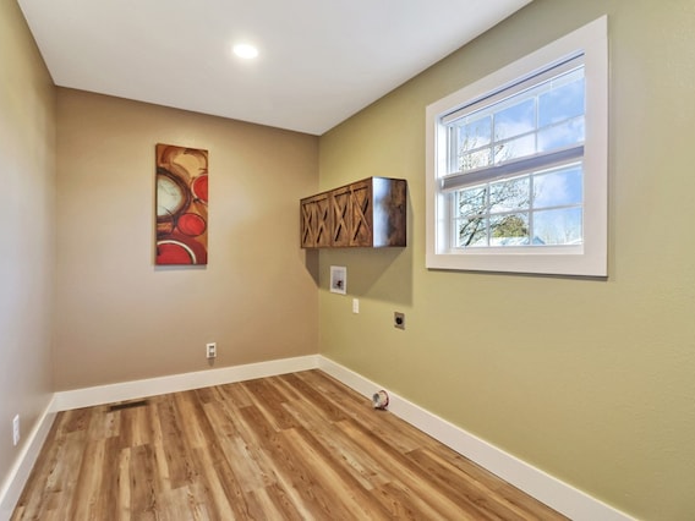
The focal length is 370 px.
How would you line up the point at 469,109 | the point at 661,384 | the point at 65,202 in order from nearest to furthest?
the point at 661,384, the point at 469,109, the point at 65,202

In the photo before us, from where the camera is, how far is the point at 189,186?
3396mm

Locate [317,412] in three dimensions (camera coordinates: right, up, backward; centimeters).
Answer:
(-24, -121, -296)

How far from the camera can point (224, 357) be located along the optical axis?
361 centimetres

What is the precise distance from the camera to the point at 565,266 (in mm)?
1830

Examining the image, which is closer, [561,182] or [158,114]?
[561,182]

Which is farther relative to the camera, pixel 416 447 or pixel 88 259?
pixel 88 259

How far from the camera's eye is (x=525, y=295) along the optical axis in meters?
2.03

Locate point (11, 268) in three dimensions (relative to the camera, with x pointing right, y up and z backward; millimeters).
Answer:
(-1755, -42, -1918)

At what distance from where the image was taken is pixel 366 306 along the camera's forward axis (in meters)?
3.34

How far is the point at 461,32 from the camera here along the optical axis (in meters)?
2.22

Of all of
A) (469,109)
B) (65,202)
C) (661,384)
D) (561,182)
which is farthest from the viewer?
(65,202)

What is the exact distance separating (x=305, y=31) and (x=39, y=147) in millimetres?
1920

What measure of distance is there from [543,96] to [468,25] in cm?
60

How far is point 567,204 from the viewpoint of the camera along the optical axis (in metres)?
1.90

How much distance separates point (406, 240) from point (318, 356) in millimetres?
1914

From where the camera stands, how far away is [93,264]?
3.05 meters

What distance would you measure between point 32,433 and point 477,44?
11.8ft

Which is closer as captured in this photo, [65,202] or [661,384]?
[661,384]

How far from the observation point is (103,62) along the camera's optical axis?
8.34 feet

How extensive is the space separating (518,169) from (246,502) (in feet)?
7.57

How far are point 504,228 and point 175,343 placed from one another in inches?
115

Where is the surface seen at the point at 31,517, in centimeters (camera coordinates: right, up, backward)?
(-152, -124, -176)
